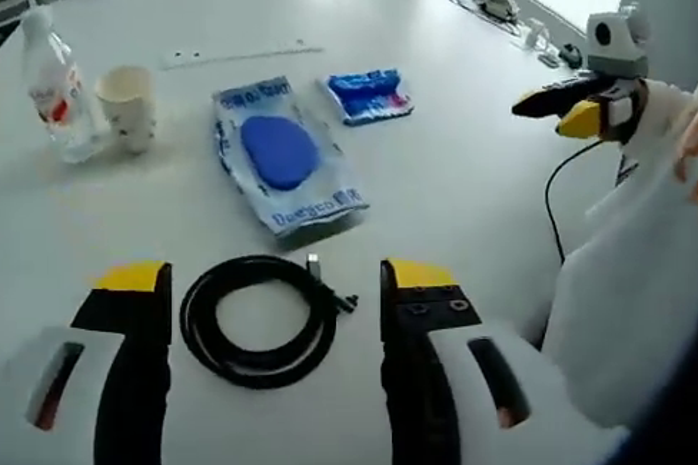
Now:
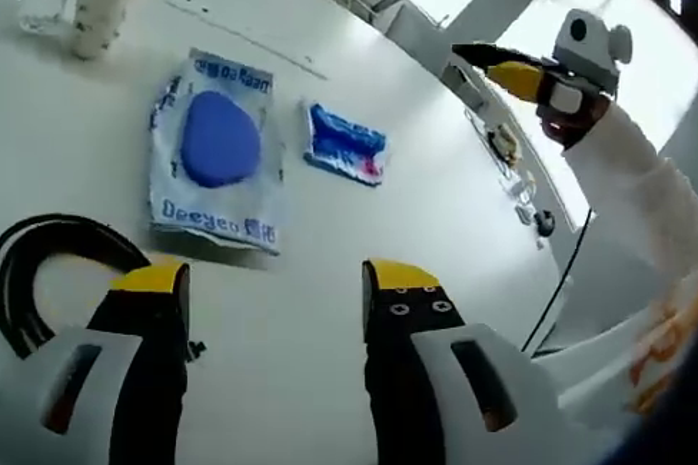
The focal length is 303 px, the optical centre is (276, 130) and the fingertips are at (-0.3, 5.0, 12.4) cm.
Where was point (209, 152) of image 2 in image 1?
[278, 163]
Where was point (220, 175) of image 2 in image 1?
[297, 175]
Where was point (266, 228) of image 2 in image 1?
[350, 192]
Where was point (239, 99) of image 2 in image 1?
[272, 110]
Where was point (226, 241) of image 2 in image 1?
[330, 216]
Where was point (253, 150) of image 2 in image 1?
[307, 142]
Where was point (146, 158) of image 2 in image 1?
[240, 194]
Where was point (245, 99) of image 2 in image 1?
[276, 107]
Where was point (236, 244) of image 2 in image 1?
[338, 214]
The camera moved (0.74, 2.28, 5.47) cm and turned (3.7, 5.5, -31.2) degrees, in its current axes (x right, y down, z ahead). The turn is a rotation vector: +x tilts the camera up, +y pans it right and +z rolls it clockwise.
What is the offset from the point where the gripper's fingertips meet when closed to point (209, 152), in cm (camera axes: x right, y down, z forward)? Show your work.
Match in image 1: (278, 163)
Lens distortion: small
Corrected for the turn = (278, 163) rotated by (-3.7, -5.5, 31.2) degrees = (227, 171)
Disparity in y = 171 − 152 = 19 px
Pixels from centre = 171 − 130 = 41 px
Depth = (focal length × move down − pixels from centre × move ahead) / disparity = (303 × 2.28 − 41 × 5.47) / 19 = (690.84 − 224.27) / 19 = 466.57 / 19 = 24.6 cm
Right of the camera = (x − centre x) × depth / focal length = (209 − 276) × 24.6 / 303 = -5.4 cm
Down from the camera = (y − centre y) × depth / focal length = (152 − 130) × 24.6 / 303 = 1.8 cm
Offset = (right, down, depth) − fingertips = (-5.4, 1.8, 24.6) − (-0.3, 5.0, 12.4) = (-5.1, -3.2, 12.2) cm
Between the fingers? no
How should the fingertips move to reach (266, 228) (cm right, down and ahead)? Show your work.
Match in image 1: (350, 192)
Lens distortion: small
Corrected for the turn = (350, 192) rotated by (-3.7, -5.5, 31.2) degrees = (274, 233)
Disparity in x = 274 − 266 = 8 px, too small to triangulate
Estimated depth ≈ 22.1 cm
Right of the camera ≈ -0.7 cm
Down from the camera ≈ 7.4 cm
Offset = (right, down, depth) − fingertips = (-0.7, 7.4, 22.1) − (-0.3, 5.0, 12.4) = (-0.4, 2.4, 9.7) cm
Between the fingers? no
